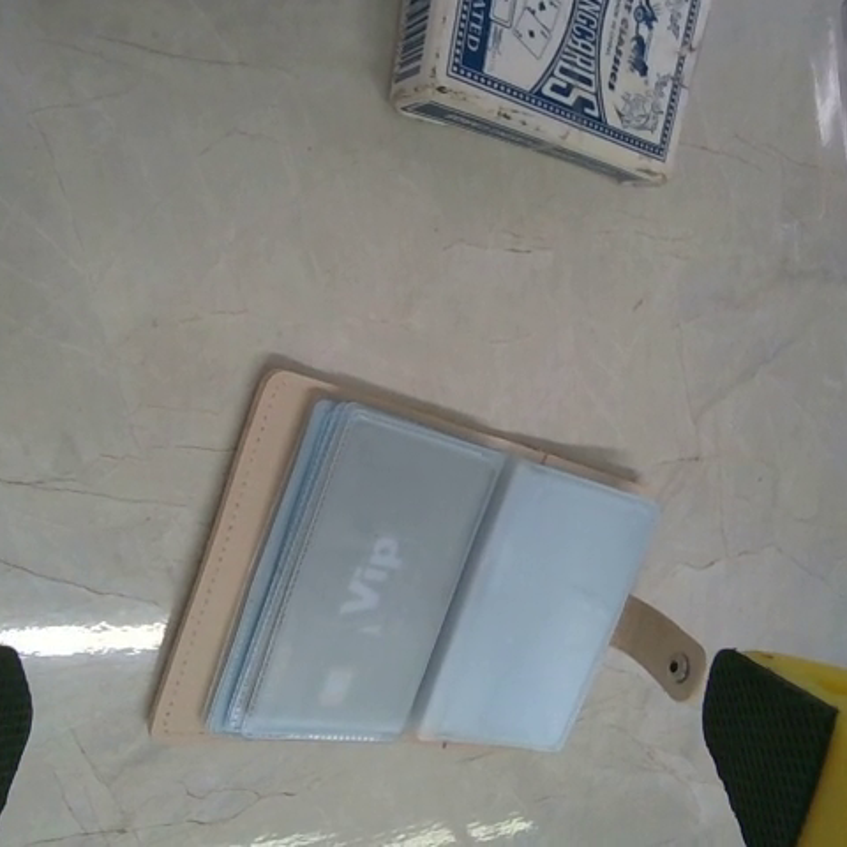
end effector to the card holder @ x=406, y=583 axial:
9 cm
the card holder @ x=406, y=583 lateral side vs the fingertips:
right
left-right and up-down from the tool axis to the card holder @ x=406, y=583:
right: 1 cm, down: 6 cm
